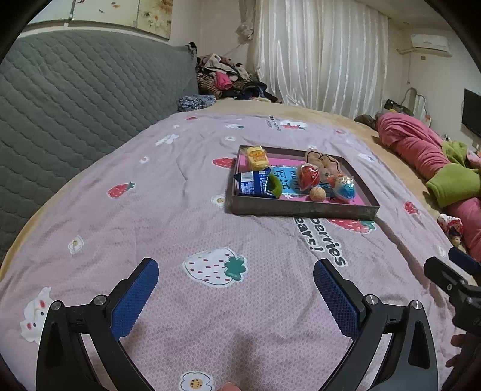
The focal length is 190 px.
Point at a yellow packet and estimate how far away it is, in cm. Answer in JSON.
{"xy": [256, 155], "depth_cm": 38.9}
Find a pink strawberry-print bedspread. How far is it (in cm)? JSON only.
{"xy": [236, 308], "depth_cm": 18.2}
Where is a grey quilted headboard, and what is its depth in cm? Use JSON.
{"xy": [116, 75], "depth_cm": 50.0}
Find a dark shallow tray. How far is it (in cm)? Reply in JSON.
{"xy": [241, 204], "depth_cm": 31.5}
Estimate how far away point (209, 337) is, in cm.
15.2
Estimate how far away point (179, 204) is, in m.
0.320
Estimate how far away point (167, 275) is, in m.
0.207
